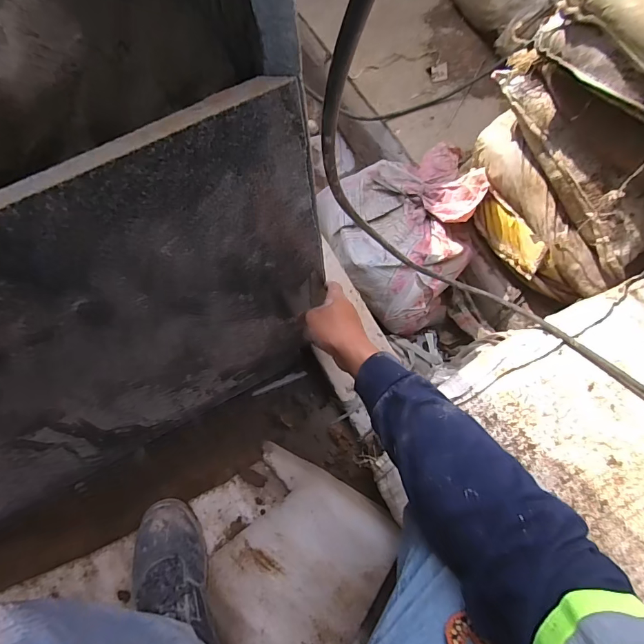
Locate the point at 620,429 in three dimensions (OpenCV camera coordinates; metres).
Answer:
(0.366, 0.132, 0.471)

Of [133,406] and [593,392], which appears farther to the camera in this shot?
[133,406]

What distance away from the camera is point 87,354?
0.40 metres

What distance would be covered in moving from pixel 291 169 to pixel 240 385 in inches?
19.54

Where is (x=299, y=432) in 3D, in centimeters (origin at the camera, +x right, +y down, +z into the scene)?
(-4.3, 21.1, 73.4)

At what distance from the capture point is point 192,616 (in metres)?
0.53

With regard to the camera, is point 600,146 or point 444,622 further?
point 600,146

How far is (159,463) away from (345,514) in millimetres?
378

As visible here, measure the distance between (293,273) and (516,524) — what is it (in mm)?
332

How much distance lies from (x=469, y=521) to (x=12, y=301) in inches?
15.25

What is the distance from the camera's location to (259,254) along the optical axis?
0.40m

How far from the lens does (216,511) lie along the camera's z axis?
2.220 feet

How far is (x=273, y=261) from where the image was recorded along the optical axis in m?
0.43

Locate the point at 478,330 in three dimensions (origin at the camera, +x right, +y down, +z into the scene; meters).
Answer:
(0.348, 0.019, 0.856)

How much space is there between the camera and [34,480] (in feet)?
2.07

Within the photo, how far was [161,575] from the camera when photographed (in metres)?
0.56

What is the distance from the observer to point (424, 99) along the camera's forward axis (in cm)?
95.9

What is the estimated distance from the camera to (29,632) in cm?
28.3

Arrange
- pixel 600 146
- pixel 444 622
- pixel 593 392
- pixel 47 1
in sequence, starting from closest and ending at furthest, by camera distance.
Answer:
pixel 47 1, pixel 444 622, pixel 593 392, pixel 600 146

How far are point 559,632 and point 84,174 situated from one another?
393 mm

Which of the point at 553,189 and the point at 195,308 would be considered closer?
the point at 195,308

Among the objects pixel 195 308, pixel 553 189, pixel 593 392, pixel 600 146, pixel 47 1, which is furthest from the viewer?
pixel 553 189

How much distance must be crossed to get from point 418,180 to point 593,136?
352 millimetres
